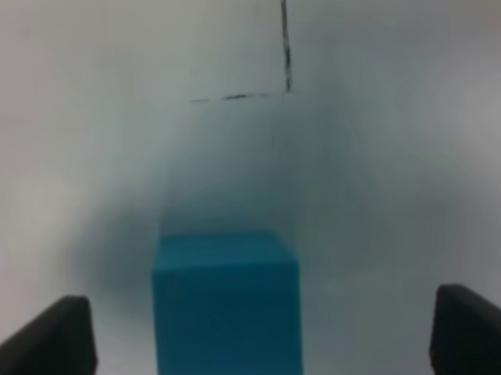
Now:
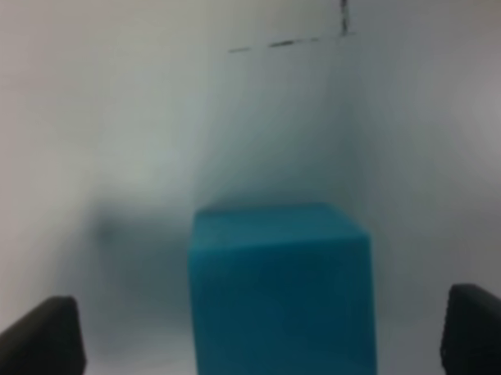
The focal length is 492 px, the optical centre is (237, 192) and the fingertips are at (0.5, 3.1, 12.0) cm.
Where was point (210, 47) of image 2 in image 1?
[175, 99]
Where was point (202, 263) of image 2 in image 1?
[164, 280]
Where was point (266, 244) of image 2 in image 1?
[217, 266]
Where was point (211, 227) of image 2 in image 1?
[172, 249]
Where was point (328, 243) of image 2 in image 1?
[268, 266]
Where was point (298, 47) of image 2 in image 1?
[249, 100]
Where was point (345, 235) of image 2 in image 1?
[279, 259]
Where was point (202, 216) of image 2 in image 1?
[165, 240]
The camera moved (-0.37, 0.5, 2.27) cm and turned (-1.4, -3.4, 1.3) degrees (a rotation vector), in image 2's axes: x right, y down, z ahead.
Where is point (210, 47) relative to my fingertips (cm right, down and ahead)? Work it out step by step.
Same point in image 1: (175, 99)
Lens distortion: small
With the camera's turn undone = (175, 99) rotated by (1.4, 3.4, -1.3) degrees = (202, 88)
Shift in y = 88 - 47 = 41 px
Pixels from centre = 88 - 192 = -104 px
Depth = (focal length · move down - pixels from centre · move ahead) / shift = (492 · 0.5 - (-104) · 2.27) / 41 = (246 - (-236.08)) / 41 = 482.08 / 41 = 11.8 cm
Right of the camera = (x - centre x) · depth / focal length = (210 - 237) · 11.8 / 492 = -0.6 cm
Down from the camera = (y - centre y) · depth / focal length = (47 - 192) · 11.8 / 492 = -3.5 cm
From the fingertips = (right, down, depth) - fingertips = (-0.6, -3.5, 11.8) - (0.5, 3.1, 12.0) = (-1.1, -6.6, -0.2) cm
Between the fingers? no
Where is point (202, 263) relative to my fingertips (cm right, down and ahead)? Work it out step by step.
Same point in image 1: (164, 280)
Lens distortion: small
With the camera's turn undone = (164, 280) rotated by (1.4, 3.4, -1.3) degrees = (196, 268)
Shift in x = 196 - 202 = -6 px, too small to triangulate
Depth ≈ 10.2 cm
Right of the camera = (x - centre x) · depth / focal length = (202 - 237) · 10.2 / 492 = -0.7 cm
Down from the camera = (y - centre y) · depth / focal length = (263 - 192) · 10.2 / 492 = 1.5 cm
From the fingertips = (right, down, depth) - fingertips = (-0.7, 1.5, 10.2) - (0.5, 3.1, 12.0) = (-1.2, -1.6, -1.8) cm
Between the fingers? no
